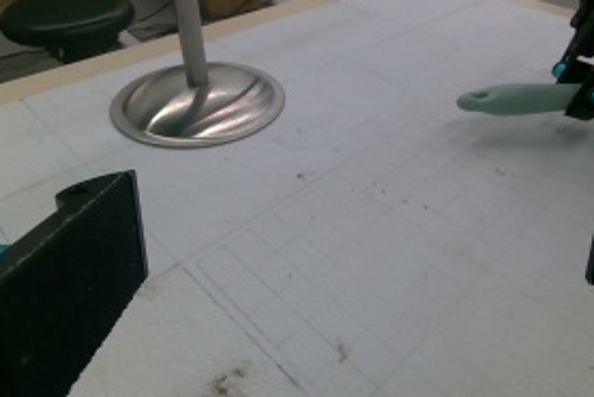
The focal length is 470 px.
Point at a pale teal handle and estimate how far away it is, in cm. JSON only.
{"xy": [505, 99], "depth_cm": 36.3}
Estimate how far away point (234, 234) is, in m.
0.286
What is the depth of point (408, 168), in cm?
34.4
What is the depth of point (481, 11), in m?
0.623
